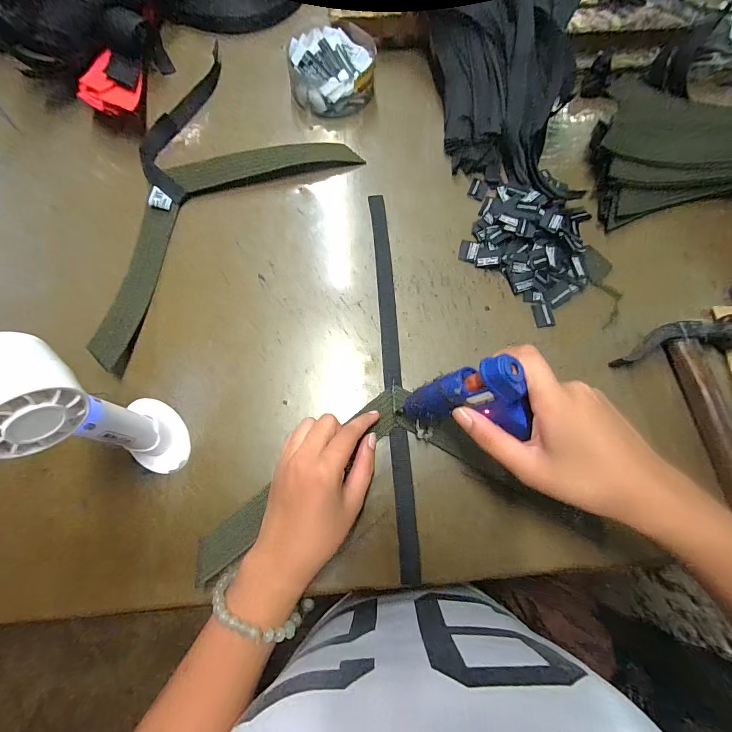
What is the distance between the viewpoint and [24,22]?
38.6 centimetres

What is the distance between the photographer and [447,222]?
1.274ft

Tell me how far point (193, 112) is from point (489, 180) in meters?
0.340

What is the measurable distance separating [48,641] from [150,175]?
4.213 feet

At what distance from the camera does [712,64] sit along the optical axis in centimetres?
44.6

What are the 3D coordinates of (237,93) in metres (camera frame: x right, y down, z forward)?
(-0.152, -0.321, 0.424)

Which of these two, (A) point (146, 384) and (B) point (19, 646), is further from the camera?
(B) point (19, 646)

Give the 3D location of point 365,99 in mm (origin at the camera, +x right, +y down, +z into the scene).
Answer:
(0, -314, 423)

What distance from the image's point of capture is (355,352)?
347 millimetres

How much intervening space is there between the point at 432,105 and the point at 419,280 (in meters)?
0.232

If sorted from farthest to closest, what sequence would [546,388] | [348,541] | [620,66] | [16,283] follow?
[620,66]
[16,283]
[348,541]
[546,388]

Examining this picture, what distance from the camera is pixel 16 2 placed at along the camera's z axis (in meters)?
0.379

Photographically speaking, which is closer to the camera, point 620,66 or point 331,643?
point 331,643

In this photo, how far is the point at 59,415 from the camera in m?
0.195

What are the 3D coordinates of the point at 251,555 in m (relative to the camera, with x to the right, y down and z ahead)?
(-0.086, 0.142, 0.268)

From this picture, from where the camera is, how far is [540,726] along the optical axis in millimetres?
174

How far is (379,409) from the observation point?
33.0cm

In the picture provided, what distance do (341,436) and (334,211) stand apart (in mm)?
246

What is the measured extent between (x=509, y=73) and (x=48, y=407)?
489mm

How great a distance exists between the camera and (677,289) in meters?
0.380

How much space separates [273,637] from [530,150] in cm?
50.8

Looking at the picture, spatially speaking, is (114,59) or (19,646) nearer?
(114,59)

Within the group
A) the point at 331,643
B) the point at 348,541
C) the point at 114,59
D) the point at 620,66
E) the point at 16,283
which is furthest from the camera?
the point at 620,66
